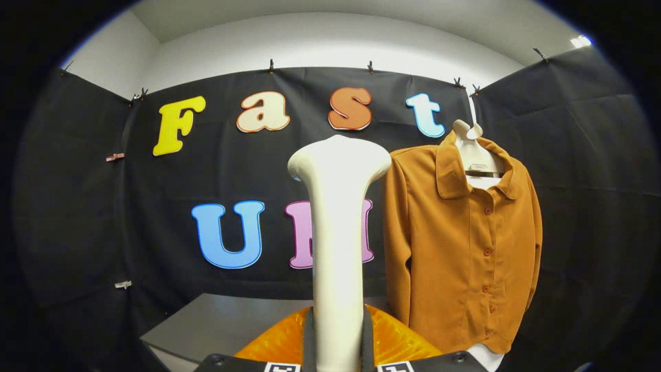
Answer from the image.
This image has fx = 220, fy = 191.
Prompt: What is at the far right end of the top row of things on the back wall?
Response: A letter t

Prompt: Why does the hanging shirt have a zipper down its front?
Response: It doesn't have a zipper; the shirt fastens with buttons down the front.

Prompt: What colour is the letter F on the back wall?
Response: The letter F is yellow.

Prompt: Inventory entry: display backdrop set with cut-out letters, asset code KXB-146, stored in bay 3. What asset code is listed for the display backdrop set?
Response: KXB-146

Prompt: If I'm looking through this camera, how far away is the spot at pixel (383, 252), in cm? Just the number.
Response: 93.9

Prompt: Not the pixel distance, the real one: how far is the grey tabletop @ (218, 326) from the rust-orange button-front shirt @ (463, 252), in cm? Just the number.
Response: 56.1

